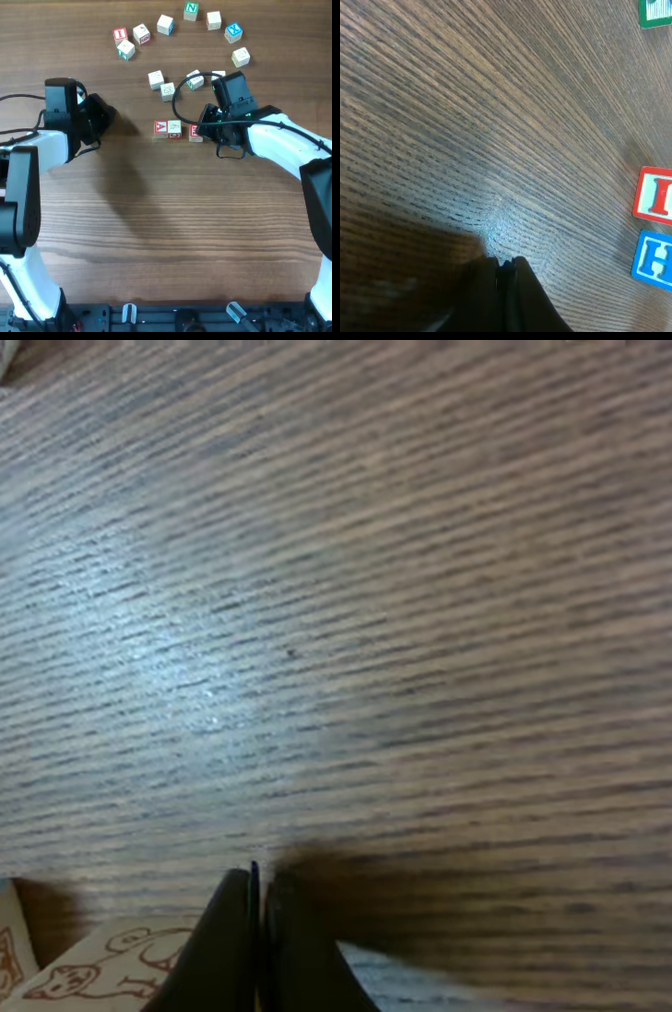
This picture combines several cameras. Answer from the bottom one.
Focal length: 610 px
**How far is the animal drawing at 109,972 from me, looking through this camera?**
8.7 centimetres.

**I'd like to know the distance between the spot at pixel 519,701 and the animal drawing at 109,972.**
7.1 centimetres.

**depth from camera for the spot at pixel 519,701**
8.5 centimetres.

